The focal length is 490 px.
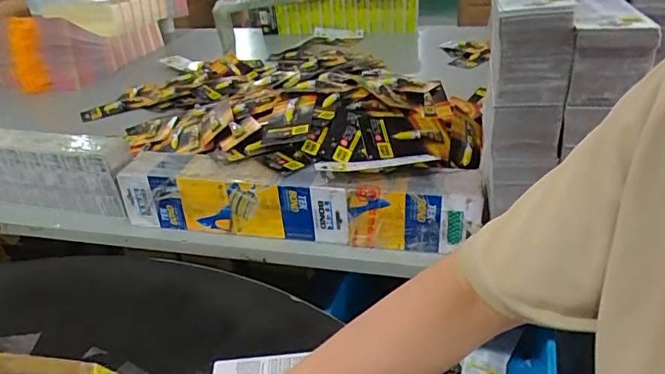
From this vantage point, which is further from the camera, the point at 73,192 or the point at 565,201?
the point at 73,192

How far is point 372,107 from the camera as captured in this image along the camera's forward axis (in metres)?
0.83

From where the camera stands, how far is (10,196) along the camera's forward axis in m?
0.82

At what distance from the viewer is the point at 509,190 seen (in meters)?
0.58

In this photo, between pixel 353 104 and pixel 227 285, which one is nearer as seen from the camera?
pixel 227 285

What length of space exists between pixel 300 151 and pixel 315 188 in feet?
0.32

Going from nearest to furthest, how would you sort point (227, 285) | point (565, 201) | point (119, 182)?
1. point (565, 201)
2. point (227, 285)
3. point (119, 182)

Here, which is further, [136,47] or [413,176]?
[136,47]

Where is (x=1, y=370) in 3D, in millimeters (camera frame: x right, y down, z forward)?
(-352, 195, 519)

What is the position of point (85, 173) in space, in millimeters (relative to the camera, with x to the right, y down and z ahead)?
(-372, -21, 736)

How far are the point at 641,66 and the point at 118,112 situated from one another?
116.5 cm

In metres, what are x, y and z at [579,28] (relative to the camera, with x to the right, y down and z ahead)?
(0.240, -0.153, 0.474)

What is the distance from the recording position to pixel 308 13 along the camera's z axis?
250.3 cm

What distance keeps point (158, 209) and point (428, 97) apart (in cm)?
50.5

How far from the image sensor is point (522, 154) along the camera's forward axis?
0.55m

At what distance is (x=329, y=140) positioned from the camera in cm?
73.9

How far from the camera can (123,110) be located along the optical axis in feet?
4.17

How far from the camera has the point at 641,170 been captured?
23.2 centimetres

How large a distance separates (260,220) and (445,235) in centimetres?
25.9

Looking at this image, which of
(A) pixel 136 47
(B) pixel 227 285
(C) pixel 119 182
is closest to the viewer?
(B) pixel 227 285

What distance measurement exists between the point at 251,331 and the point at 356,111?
40.5cm

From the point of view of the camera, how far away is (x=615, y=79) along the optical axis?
1.627ft

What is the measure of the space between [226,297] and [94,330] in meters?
0.15
